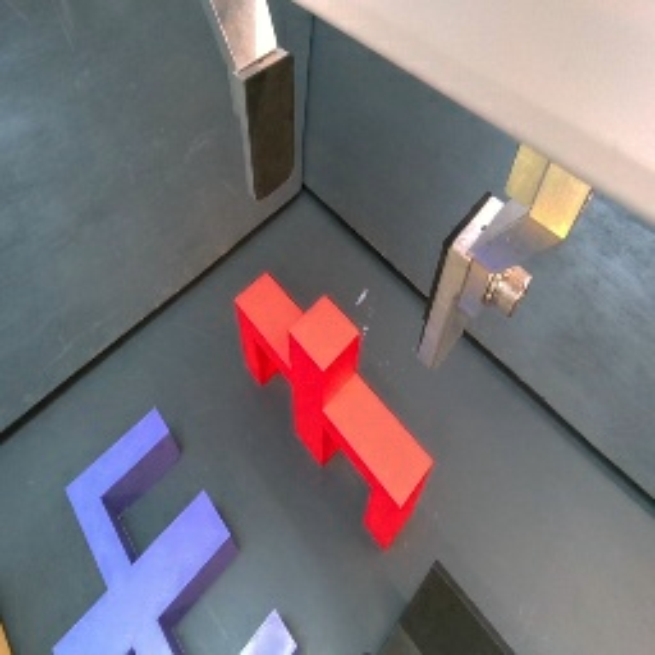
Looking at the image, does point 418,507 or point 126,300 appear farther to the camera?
point 126,300

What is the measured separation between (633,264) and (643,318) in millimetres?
30

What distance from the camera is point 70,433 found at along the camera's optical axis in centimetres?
31.2

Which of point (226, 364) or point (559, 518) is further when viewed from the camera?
point (226, 364)

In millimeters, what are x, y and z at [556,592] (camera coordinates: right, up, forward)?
(156, -130, 262)

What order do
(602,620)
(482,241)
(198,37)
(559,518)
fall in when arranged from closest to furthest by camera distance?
(482,241), (602,620), (559,518), (198,37)

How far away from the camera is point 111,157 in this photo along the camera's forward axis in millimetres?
334

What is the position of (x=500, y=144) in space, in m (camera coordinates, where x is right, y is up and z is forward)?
(0.153, 0.119, 0.338)

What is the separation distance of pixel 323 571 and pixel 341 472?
2.15 inches

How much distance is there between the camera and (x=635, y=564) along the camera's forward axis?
0.888ft

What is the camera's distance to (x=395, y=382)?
33.5 cm

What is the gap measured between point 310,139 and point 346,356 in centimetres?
26.4

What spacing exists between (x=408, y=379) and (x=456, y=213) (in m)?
0.121

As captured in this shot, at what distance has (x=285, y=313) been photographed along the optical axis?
11.09 inches

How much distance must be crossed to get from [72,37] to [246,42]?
267 mm

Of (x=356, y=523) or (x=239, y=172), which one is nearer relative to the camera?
(x=356, y=523)

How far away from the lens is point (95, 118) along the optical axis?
0.327 m

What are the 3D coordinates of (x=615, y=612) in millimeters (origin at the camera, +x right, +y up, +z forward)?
(191, -137, 257)

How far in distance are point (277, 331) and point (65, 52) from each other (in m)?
0.241

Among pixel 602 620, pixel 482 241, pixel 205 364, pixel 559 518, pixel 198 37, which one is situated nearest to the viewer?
pixel 482 241

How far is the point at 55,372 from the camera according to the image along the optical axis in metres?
0.319

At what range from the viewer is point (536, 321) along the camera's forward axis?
1.062ft

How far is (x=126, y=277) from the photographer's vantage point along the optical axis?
1.129 feet
